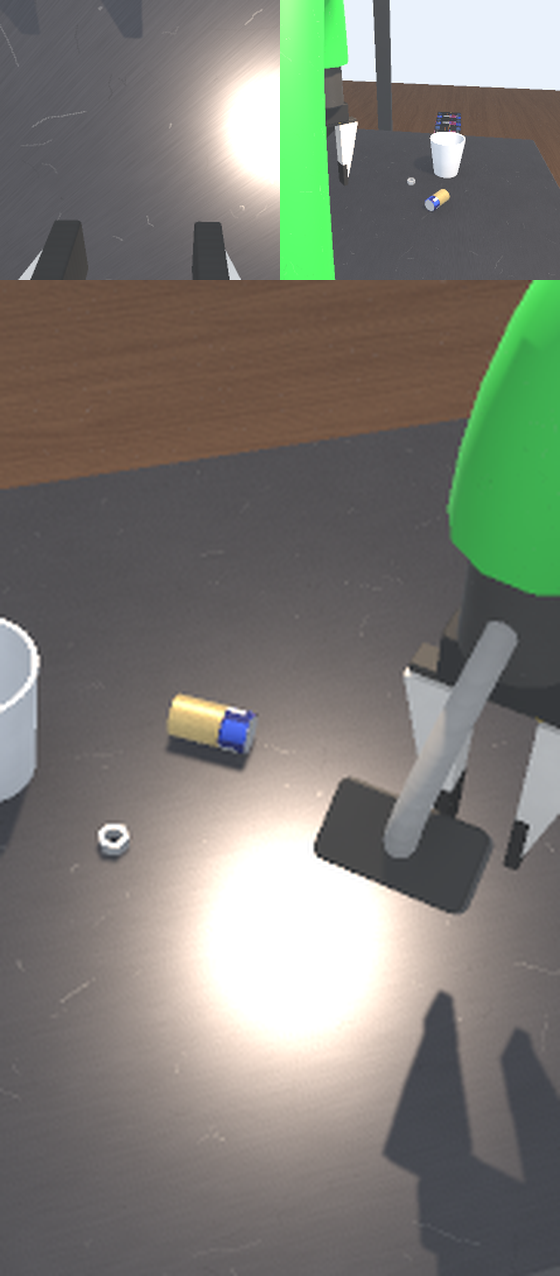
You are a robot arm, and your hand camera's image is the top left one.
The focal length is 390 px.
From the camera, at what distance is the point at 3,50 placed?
18.7 centimetres

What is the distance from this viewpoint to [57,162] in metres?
0.21

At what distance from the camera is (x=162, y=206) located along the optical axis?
0.22m

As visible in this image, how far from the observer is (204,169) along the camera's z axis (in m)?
0.20

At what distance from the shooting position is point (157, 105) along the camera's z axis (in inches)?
7.49

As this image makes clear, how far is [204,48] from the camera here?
0.17m

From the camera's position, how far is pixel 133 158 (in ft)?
0.68
